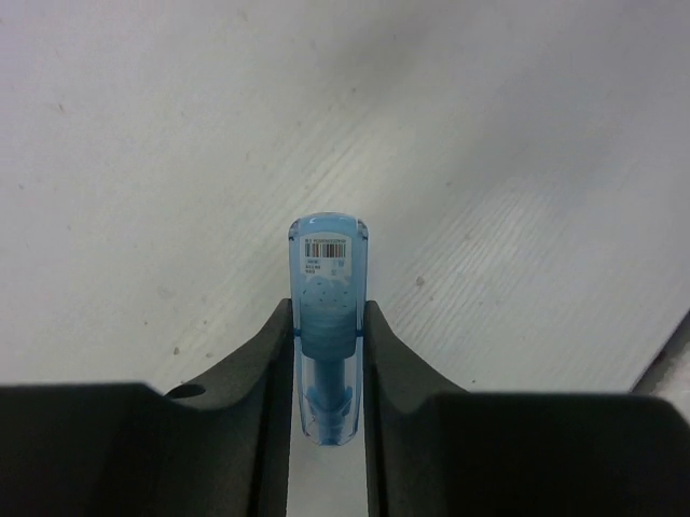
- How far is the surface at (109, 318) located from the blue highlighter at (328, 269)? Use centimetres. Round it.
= 14
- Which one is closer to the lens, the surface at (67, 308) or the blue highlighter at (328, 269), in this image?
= blue highlighter at (328, 269)
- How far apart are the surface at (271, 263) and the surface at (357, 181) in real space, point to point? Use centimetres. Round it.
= 6
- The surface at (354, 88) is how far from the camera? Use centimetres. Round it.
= 22
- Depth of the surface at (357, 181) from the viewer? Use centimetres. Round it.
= 22
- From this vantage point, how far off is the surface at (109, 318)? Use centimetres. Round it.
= 21
